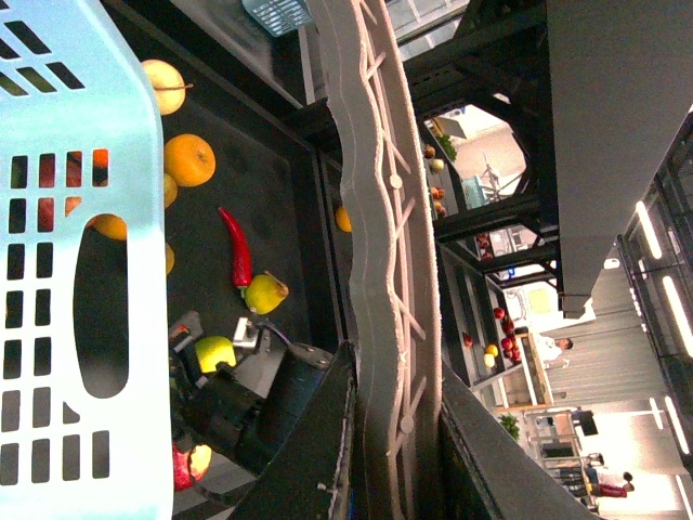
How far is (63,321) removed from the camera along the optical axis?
256mm

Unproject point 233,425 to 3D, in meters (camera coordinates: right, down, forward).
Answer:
(-0.096, 0.138, 0.368)

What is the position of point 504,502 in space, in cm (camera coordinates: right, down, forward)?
(2.3, 3.4, 6.1)

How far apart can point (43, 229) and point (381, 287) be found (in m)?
0.264

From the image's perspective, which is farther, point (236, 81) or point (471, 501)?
point (236, 81)

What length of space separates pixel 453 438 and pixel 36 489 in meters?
0.289

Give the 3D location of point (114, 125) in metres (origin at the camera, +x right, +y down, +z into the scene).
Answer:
(-0.138, -0.083, 0.255)

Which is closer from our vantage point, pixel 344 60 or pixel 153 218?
pixel 344 60

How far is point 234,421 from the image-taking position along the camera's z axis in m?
0.368

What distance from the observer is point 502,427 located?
0.067 meters

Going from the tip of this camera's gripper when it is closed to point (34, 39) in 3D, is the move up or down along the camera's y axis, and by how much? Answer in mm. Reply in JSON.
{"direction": "up", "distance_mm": 130}

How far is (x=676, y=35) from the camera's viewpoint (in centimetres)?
26.2

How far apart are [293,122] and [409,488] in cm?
98.1

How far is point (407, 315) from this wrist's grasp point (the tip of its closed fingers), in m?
0.027

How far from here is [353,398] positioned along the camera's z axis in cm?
7.5

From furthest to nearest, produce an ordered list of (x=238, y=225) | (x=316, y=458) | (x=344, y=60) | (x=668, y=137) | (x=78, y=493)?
1. (x=238, y=225)
2. (x=668, y=137)
3. (x=78, y=493)
4. (x=344, y=60)
5. (x=316, y=458)

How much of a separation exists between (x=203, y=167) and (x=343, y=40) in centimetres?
63.5

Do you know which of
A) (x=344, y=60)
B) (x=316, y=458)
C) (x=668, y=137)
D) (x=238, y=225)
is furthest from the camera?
(x=238, y=225)

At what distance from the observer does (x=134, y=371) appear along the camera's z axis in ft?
0.795

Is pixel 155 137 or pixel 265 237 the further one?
pixel 265 237

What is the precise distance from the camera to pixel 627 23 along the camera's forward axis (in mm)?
257

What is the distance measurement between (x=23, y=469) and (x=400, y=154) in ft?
0.983

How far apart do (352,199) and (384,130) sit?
15mm

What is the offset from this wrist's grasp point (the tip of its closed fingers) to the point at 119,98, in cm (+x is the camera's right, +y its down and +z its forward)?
(-14.1, -11.8, 14.9)

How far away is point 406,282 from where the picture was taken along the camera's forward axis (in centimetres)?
8.0

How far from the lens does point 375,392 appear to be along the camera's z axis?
0.074 m

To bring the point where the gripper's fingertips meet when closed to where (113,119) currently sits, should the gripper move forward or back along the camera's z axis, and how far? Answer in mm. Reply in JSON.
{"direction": "forward", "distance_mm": 153}
